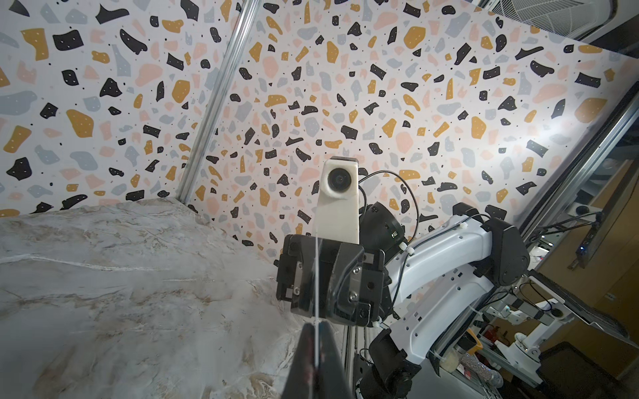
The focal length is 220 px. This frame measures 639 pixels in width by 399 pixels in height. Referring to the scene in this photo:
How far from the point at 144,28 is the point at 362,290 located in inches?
26.50

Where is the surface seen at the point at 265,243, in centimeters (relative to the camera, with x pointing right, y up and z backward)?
(-18.2, -11.6, -82.6)

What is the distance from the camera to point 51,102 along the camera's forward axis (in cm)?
41.8

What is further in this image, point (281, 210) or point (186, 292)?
point (281, 210)

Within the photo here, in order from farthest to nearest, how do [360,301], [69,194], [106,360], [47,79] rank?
[69,194]
[47,79]
[106,360]
[360,301]

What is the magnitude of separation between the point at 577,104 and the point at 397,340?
753mm

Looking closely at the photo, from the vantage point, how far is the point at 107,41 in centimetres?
44.9

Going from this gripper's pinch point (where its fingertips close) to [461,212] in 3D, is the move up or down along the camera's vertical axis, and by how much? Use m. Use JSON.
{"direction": "up", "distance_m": 0.046}

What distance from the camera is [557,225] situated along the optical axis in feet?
2.000

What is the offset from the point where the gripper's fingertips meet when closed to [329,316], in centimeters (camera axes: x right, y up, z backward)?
(1.0, -1.5, -5.5)

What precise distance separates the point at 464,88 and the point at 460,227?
51.5 cm

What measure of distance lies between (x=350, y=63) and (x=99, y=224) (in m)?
0.788

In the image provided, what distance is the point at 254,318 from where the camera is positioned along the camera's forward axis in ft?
1.671

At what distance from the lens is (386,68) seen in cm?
70.0

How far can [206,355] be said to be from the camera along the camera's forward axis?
38.9cm

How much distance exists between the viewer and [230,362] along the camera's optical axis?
400 millimetres

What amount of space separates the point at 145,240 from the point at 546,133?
1.086 m

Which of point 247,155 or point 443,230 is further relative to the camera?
point 247,155

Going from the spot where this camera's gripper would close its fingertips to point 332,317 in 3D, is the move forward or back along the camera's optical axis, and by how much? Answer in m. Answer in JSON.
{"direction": "forward", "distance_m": 0.059}

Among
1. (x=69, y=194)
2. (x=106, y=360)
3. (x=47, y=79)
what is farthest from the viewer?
(x=69, y=194)

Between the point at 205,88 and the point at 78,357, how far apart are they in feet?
2.236

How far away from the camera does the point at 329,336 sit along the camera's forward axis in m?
0.085

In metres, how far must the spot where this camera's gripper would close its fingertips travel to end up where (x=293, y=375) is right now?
0.028

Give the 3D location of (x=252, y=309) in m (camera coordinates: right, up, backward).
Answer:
(-0.148, -0.220, -0.530)

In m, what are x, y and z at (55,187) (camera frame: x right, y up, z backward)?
(-0.559, 0.047, -0.484)

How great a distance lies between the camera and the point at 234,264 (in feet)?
2.102

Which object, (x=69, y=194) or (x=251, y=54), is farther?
(x=251, y=54)
